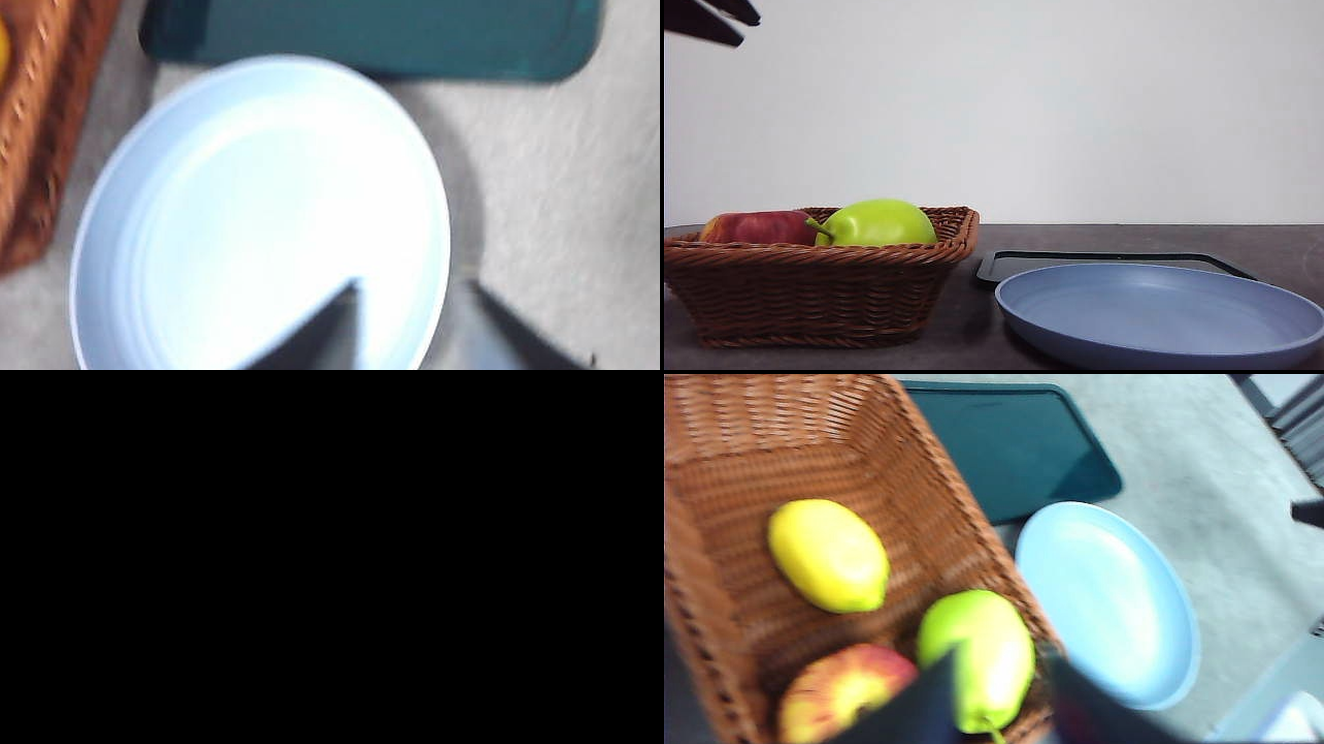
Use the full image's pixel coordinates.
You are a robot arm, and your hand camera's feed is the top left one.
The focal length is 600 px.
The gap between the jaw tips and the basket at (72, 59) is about 0.299 metres.
